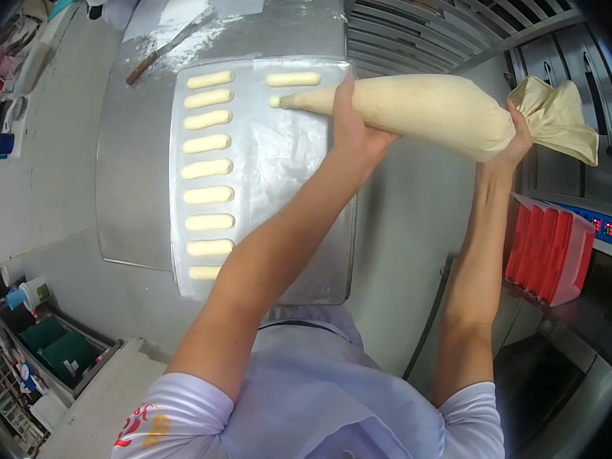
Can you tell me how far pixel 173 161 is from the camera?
0.360 metres

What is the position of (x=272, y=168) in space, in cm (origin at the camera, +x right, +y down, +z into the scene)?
(-5.5, -10.2, 38.1)

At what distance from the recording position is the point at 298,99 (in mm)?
351

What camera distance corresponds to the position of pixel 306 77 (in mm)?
341

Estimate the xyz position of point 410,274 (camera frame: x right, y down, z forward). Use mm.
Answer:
(601, 255, 1243)

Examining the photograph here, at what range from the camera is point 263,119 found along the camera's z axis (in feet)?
1.188

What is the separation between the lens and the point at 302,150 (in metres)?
0.376

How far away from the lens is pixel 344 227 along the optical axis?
39.9cm

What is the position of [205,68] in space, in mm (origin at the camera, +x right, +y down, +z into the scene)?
(-180, -300, 331)

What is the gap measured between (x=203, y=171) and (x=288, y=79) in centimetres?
21.4

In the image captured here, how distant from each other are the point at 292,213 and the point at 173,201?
0.249 metres

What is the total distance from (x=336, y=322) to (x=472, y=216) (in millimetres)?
392

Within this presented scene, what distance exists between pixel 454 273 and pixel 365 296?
1163 millimetres

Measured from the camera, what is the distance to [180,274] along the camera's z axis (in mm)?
405

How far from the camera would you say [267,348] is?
32.4cm

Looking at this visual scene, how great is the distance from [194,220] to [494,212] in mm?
475

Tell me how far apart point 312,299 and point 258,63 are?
1.468ft

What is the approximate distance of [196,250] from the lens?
0.395 m
